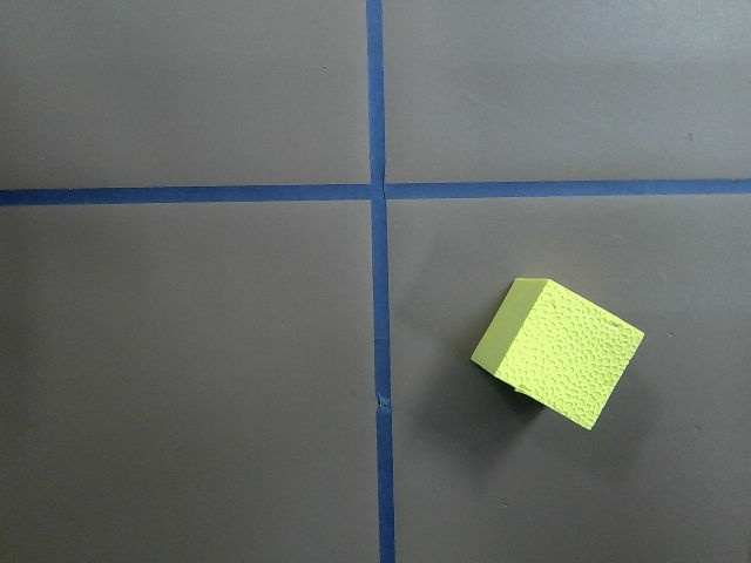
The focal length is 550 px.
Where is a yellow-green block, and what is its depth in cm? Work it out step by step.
Position in the image: (560, 353)
Opposite edges: (496, 313), (617, 382)
Size in the image = √((617 - 496)² + (382 - 313)²) = 139 px
True size ≈ 7.9 cm
Depth = focal length · true size / size in the image = 550 · 7.9 / 139 = 31.3 cm
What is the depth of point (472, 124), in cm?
34.8
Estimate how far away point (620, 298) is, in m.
0.355
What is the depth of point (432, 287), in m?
0.347
